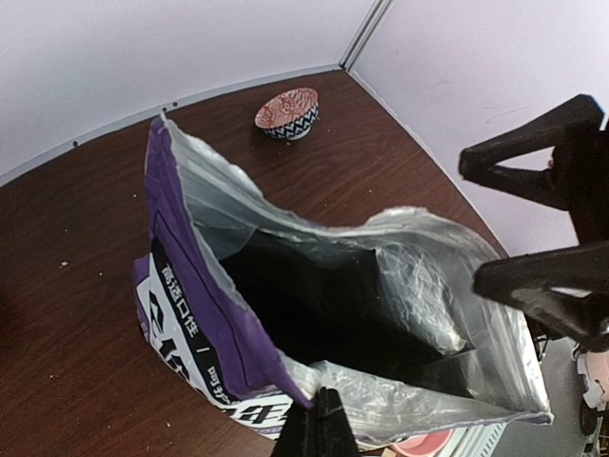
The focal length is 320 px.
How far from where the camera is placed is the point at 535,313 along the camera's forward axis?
0.104m

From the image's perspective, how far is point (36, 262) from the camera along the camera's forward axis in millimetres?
308

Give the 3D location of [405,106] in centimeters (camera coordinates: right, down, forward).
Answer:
(24.0, -34.1, 75.9)

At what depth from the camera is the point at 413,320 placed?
0.514ft

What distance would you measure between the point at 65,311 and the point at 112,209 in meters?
0.153

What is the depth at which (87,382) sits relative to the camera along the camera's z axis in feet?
0.918

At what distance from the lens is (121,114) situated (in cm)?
45.6

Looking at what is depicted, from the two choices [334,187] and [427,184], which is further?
[427,184]

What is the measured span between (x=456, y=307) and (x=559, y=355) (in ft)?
2.482

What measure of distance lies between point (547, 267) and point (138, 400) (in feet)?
1.275

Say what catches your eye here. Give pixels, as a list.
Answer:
- bag (204, 314)

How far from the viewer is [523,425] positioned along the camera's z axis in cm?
47.2

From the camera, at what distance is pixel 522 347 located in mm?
121

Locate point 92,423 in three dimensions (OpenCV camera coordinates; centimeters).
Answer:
(-24.8, 20.8, 26.1)

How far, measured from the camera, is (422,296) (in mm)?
151

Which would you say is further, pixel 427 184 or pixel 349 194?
pixel 427 184

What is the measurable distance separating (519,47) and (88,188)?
83.0 cm

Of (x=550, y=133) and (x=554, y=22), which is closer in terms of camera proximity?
(x=550, y=133)
